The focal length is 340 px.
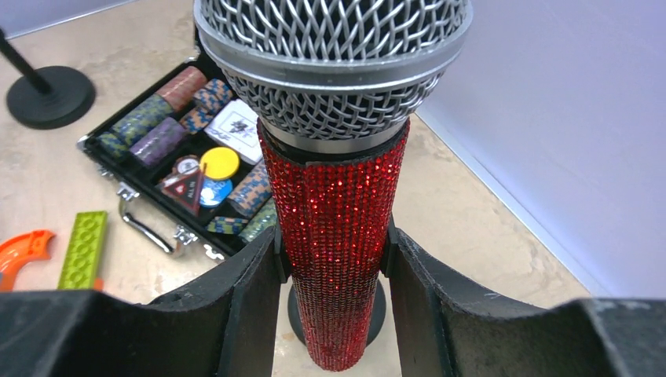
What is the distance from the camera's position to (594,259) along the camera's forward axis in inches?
17.98

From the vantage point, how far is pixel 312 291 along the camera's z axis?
5.05 inches

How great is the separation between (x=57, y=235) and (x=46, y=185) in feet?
0.251

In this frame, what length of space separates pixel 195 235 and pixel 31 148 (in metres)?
0.287

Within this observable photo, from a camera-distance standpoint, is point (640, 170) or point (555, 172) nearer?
point (640, 170)

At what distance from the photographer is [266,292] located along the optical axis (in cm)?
10.6

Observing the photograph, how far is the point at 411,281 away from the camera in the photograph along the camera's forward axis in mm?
96

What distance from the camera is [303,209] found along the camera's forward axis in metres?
0.092

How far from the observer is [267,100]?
0.063 metres

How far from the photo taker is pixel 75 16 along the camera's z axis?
597mm

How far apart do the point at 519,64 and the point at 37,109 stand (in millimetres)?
650

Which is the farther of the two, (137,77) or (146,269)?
(137,77)

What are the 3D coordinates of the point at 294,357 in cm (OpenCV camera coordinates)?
(-5.1, 18.5, 38.1)

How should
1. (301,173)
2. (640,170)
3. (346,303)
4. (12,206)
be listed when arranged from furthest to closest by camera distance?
1. (12,206)
2. (640,170)
3. (346,303)
4. (301,173)

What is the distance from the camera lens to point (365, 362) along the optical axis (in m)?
0.386

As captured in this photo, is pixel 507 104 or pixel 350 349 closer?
pixel 350 349

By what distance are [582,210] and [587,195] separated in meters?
0.023

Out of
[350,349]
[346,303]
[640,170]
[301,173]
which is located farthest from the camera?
[640,170]

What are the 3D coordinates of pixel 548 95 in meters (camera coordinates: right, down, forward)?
(0.251, -0.117, 0.405)

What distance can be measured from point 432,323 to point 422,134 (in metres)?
0.495

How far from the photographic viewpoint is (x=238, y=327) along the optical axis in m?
0.075

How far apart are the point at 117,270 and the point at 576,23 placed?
578 mm

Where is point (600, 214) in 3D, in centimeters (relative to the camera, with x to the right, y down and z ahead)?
(32.8, 2.7, 42.3)
